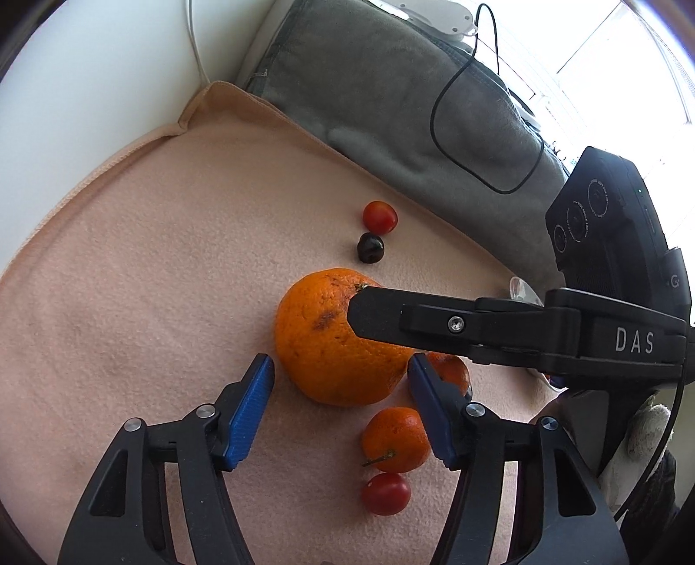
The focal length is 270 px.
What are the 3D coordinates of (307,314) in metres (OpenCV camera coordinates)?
(-0.015, 0.011, 0.111)

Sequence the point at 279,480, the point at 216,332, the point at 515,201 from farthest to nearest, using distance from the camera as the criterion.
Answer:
1. the point at 515,201
2. the point at 216,332
3. the point at 279,480

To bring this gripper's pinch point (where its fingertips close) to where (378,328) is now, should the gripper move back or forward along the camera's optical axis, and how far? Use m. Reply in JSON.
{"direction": "back", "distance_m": 0.041}

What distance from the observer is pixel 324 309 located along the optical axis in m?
0.11

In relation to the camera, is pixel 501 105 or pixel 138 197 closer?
pixel 138 197

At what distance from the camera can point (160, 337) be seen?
104mm

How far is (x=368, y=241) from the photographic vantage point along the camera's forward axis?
0.677ft

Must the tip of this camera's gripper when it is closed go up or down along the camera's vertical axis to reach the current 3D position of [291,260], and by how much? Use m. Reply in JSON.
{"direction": "up", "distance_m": 0.053}

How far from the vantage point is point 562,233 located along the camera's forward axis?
12.3 centimetres

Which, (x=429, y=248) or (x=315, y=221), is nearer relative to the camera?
(x=315, y=221)

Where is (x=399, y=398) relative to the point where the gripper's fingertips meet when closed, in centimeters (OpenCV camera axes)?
(3.7, 3.6, 2.8)

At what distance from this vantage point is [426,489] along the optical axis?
12.7 cm

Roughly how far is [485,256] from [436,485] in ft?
1.04

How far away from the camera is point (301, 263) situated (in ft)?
0.59

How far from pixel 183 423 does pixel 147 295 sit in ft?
0.26

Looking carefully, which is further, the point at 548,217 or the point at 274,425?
the point at 548,217

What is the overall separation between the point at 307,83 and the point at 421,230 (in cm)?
21.7

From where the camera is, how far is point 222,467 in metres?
0.06

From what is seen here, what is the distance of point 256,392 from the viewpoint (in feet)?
0.30

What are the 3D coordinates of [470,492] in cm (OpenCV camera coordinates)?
(3.0, 4.7, 4.3)

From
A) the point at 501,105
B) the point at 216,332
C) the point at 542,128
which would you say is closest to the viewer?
the point at 216,332

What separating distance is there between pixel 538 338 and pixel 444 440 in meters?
0.04

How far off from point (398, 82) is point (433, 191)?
0.13 meters

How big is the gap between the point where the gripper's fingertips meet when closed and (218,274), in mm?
83

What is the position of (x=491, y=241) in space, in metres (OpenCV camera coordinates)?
(0.207, -0.066, 0.328)

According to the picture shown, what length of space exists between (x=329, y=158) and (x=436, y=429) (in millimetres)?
278

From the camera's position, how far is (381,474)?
11.3 cm
